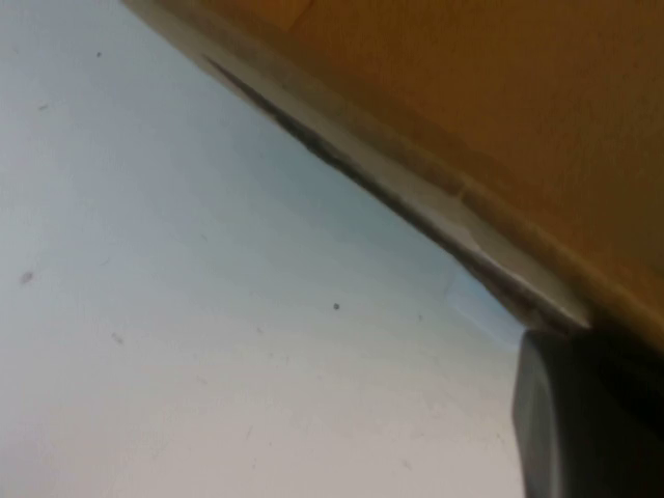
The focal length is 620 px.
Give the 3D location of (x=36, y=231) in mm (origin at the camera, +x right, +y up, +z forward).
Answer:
(-185, 16, 408)

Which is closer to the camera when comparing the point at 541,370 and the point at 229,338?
the point at 541,370

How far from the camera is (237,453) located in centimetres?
34.4

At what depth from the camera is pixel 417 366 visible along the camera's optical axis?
0.34m

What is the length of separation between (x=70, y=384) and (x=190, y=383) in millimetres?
74

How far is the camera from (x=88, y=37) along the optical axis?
1.469ft

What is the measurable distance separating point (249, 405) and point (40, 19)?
1.061 feet

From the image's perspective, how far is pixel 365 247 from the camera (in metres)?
0.37

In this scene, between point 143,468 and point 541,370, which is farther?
point 143,468

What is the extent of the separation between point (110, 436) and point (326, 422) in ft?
0.41

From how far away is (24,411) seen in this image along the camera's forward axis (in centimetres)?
37.4

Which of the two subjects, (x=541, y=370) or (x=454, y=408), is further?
(x=454, y=408)

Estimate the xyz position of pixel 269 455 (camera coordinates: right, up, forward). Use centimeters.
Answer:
(-2.9, -10.8, 34.1)

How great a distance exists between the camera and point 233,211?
38.8 centimetres

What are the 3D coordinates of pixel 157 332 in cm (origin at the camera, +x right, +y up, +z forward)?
(-9.9, -4.6, 37.4)

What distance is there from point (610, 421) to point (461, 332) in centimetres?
27.0

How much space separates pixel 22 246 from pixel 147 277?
0.09 meters

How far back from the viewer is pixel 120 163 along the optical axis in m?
0.41

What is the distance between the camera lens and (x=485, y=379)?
332 millimetres

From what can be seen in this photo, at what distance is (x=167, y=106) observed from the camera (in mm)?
420

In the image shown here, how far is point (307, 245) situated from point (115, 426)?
0.15 metres
